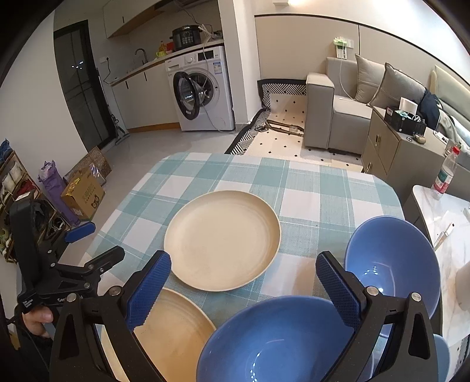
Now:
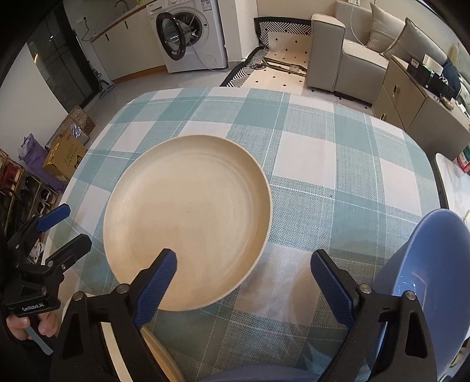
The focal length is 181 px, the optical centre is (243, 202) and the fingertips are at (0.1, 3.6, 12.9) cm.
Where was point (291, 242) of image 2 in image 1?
[293, 252]
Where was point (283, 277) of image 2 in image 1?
[289, 271]
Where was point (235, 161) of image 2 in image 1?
[257, 207]
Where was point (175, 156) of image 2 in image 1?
[216, 203]
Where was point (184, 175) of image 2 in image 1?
[222, 216]
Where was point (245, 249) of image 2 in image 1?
[265, 256]
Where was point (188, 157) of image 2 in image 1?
[224, 204]
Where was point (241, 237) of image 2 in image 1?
[262, 250]
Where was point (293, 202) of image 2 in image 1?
[293, 230]
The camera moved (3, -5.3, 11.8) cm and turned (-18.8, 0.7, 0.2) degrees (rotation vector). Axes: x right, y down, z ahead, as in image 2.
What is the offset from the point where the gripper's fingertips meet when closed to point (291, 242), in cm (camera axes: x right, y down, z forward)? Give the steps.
Match in image 1: (293, 252)
Lens distortion: small
Without the rotation = (293, 252) rotated by (18.8, -0.7, -0.2) degrees = (289, 191)
Shift in y = 191 - 242 = -51 px
Pixels from centre = 191 - 202 = -11 px
Depth = (focal length × move down - pixels from centre × move ahead) / shift = (181 × (-5.3) - (-11) × 11.8) / (-51) = (-959.3 - (-129.8)) / (-51) = -829.5 / (-51) = 16.3 cm
Right of the camera ≈ 4.6 cm
Down from the camera ≈ 3.7 cm
From the fingertips = (right, down, depth) - fingertips = (4.6, 3.7, 16.3) - (0.1, 3.6, 12.9) = (4.5, 0.1, 3.4) cm
Would the fingertips close on that exact spot? no
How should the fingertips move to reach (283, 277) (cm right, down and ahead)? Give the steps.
Match in image 1: (289, 271)
Lens distortion: small
Without the rotation = (289, 271) rotated by (18.8, -0.7, -0.2) degrees = (284, 208)
Shift in y = 208 - 277 = -69 px
Pixels from centre = 208 - 202 = 6 px
Depth = (focal length × move down - pixels from centre × move ahead) / shift = (181 × (-5.3) - 6 × 11.8) / (-69) = (-959.3 - 70.8) / (-69) = -1030.1 / (-69) = 14.9 cm
Right of the camera ≈ 3.5 cm
Down from the camera ≈ 6.7 cm
From the fingertips = (right, down, depth) - fingertips = (3.5, 6.7, 14.9) - (0.1, 3.6, 12.9) = (3.4, 3.1, 2.0) cm
Would the fingertips close on that exact spot? no
